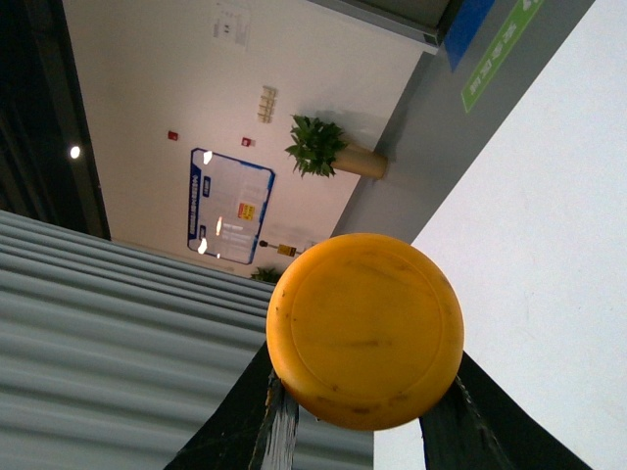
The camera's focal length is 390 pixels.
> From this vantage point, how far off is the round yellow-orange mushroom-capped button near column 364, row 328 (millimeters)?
73 mm
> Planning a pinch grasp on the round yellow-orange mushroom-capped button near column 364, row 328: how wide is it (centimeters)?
3.8 cm
